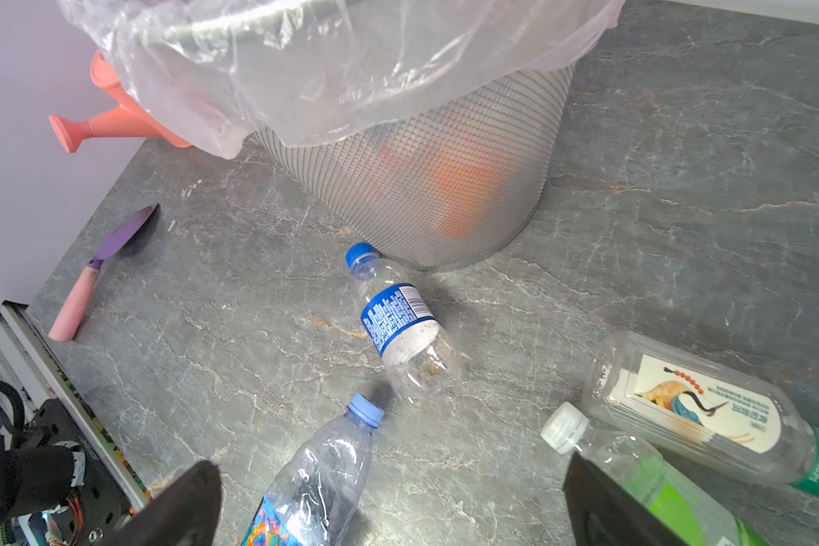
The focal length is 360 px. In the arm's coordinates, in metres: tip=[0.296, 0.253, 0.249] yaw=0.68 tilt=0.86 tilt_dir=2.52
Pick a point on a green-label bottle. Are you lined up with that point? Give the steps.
Green-label bottle: at (693, 516)
Where the gripper would land if lowered vertically: (471, 436)
Error right in the picture: about 0.130 m
Error up in the picture: about -0.038 m
Picture right, in the arm's axes = (cos(yaw), sin(yaw)) = (cos(0.68), sin(0.68)) = (0.778, 0.629)
Picture up, in the arm's axes = (-sin(yaw), cos(yaw)) = (-0.629, 0.778)
Move = error right * picture right + error up * picture up = 0.130 * (0.778, 0.629) + (-0.038) * (-0.629, 0.778) = (0.125, 0.052) m
New position = tip + move = (0.296, 0.253) + (0.125, 0.052) = (0.421, 0.305) m
Distance to move = sqrt(0.125^2 + 0.052^2) = 0.135 m
Lined up (within 0.02 m)? 0.135 >= 0.02, so no
